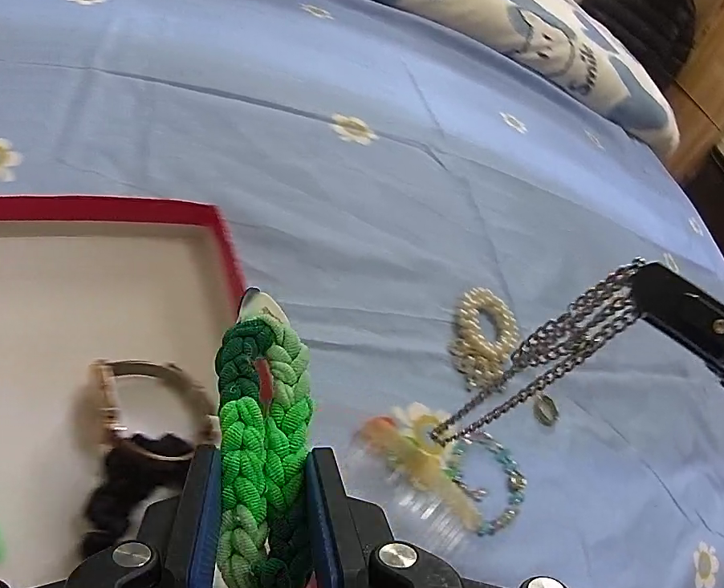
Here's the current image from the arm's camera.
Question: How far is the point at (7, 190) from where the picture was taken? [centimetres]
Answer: Maybe 24.8 centimeters.

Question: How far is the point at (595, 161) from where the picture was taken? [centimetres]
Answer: Maybe 79.3 centimeters.

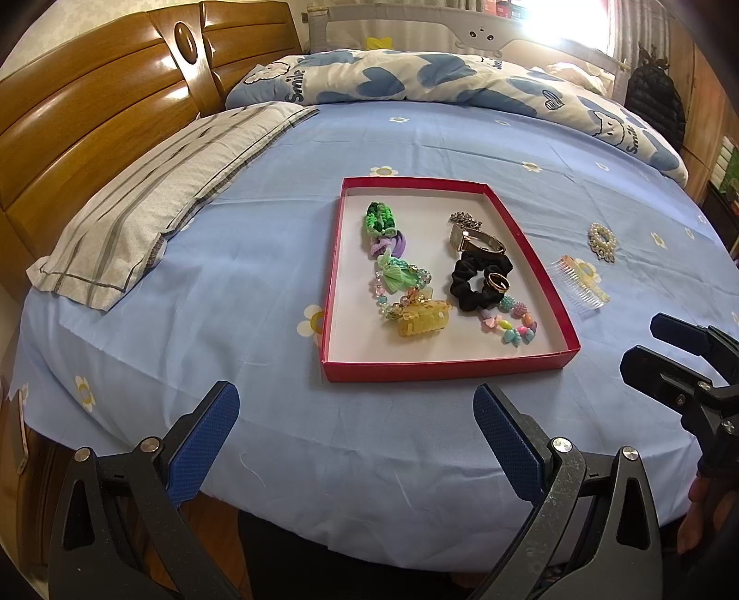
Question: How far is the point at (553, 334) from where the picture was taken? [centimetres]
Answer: Maybe 21.8 centimeters.

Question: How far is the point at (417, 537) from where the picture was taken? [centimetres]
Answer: Maybe 13.7 centimeters.

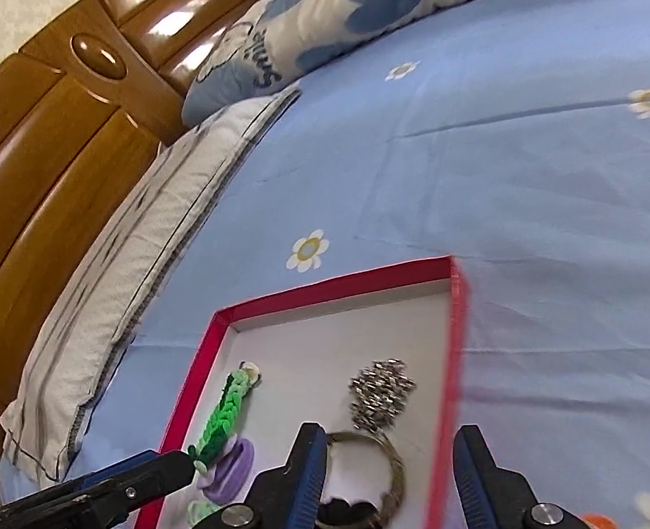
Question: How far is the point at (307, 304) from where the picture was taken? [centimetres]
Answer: Maybe 31.1 centimeters.

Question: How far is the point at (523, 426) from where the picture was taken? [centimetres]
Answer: Maybe 16.8 centimeters.

